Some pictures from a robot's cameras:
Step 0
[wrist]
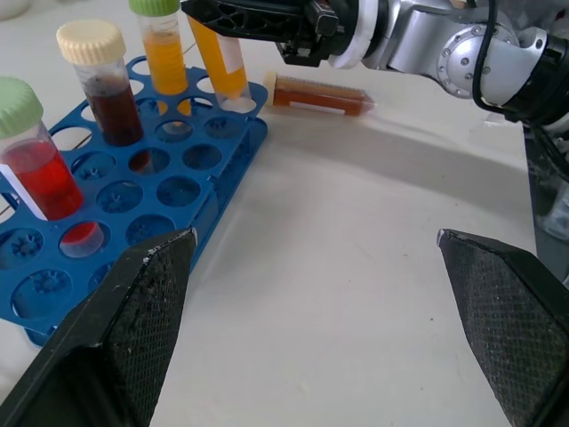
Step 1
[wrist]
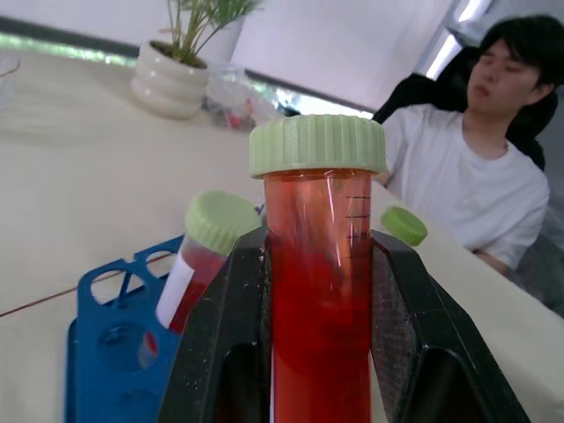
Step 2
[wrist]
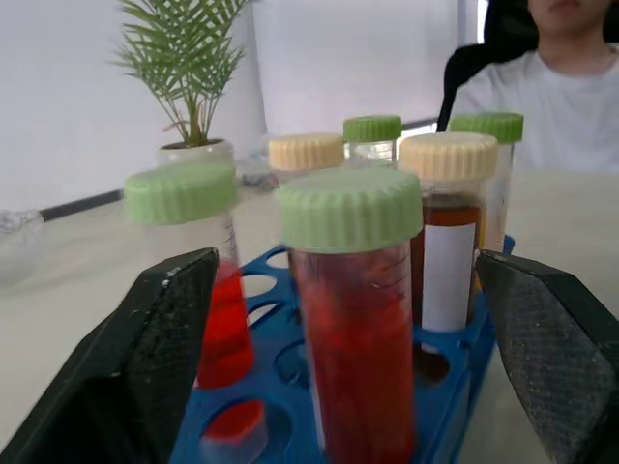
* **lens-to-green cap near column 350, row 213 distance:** 0.079 meters
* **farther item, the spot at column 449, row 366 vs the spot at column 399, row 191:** the spot at column 449, row 366
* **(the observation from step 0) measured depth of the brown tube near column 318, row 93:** 0.349 meters
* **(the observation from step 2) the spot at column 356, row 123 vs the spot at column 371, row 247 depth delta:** 0.140 meters
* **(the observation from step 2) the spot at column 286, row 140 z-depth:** 0.172 meters
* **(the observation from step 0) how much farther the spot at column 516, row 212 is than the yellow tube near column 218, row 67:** 0.048 meters
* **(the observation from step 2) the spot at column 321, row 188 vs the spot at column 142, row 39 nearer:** the spot at column 321, row 188
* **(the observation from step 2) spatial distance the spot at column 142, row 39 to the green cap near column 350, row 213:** 0.433 meters
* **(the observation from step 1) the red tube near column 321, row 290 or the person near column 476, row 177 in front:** the red tube
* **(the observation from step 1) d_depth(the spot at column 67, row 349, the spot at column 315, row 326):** 0.109 meters
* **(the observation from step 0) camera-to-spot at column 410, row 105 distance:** 0.396 meters
